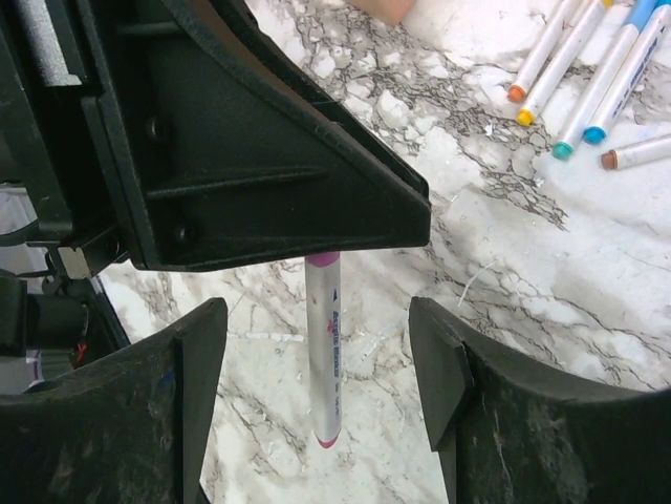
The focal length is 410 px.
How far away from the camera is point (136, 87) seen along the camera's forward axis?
10.1 cm

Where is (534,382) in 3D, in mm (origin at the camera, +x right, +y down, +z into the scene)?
(35, 23, 72)

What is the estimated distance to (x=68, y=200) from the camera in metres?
0.103

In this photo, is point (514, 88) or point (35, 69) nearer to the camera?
point (35, 69)

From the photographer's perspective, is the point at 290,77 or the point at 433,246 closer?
the point at 290,77

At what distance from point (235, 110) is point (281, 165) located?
1.9cm

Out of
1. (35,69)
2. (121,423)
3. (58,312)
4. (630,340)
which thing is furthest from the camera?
(58,312)

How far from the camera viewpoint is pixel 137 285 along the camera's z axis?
1.526 feet

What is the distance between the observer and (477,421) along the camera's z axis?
8.1cm

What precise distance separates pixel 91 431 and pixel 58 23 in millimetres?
85

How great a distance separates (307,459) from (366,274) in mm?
158

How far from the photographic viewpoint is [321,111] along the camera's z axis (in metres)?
0.125

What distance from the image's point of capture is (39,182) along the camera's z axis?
0.101 meters

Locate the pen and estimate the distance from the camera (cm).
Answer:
(326, 378), 16.4 cm

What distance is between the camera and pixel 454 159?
12.51 inches

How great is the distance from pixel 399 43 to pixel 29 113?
0.328 metres

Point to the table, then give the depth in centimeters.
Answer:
(587,263), 26.6 centimeters

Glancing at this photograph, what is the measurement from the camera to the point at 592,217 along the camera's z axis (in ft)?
0.880

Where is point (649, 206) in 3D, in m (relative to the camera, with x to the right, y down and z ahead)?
(0.195, -0.030, 0.255)
